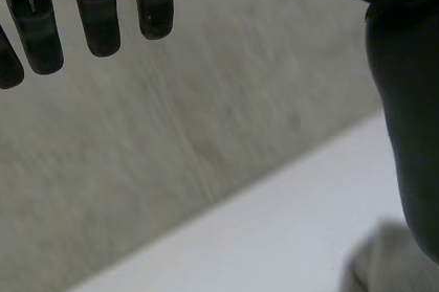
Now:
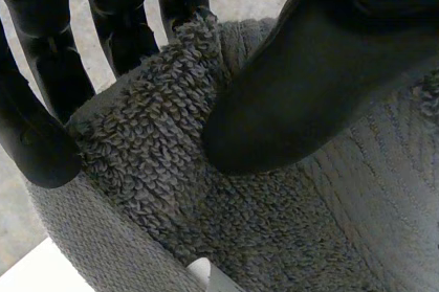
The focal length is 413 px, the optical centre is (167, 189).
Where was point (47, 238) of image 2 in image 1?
out of view
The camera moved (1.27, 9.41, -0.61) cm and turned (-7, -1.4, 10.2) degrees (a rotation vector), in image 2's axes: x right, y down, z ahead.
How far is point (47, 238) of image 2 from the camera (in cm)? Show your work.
Match in image 1: out of view, so can't triangulate
Depth by eye ≈ 74.3 cm
